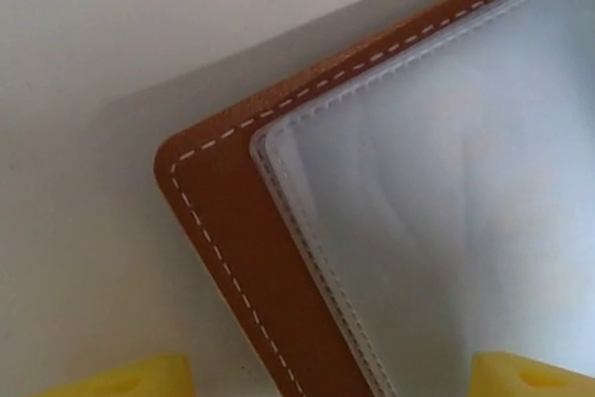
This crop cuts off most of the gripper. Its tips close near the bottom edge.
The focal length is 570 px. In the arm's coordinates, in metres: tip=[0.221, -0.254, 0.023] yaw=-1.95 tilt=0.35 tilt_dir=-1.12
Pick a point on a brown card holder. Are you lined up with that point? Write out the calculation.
Brown card holder: pixel (209, 176)
Spot straight below the gripper: (327, 374)
Offset right in the picture ≈ -0.017 m
Offset up in the picture ≈ 0.035 m
Picture right, in the arm's axes = (cos(yaw), sin(yaw)) = (cos(-1.95), sin(-1.95)) = (-0.370, -0.929)
Picture up, in the arm's axes = (-sin(yaw), cos(yaw)) = (0.929, -0.370)
Move = offset right × picture right + offset up × picture up = -0.017 × (-0.370, -0.929) + 0.035 × (0.929, -0.370) = (0.039, 0.003) m
Goal = tip + move = (0.221, -0.254) + (0.039, 0.003) = (0.260, -0.251) m
Length of the move = √(0.039² + 0.003²) = 0.039 m
Lined up (within 0.02 m)? 0.039 ≥ 0.02, so no
